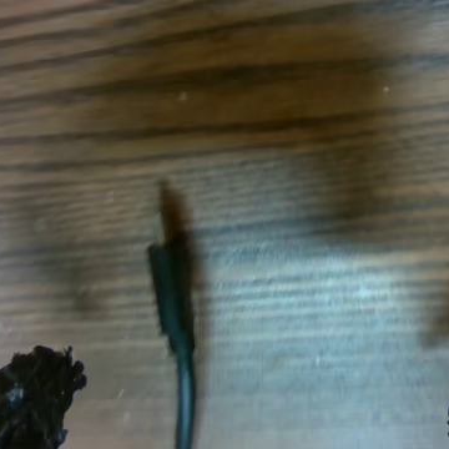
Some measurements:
- Is the gap between the fingertips and the charger at (171, 293) smaller than 2 inches? Write 1 for yes and 0 for no.
- 1
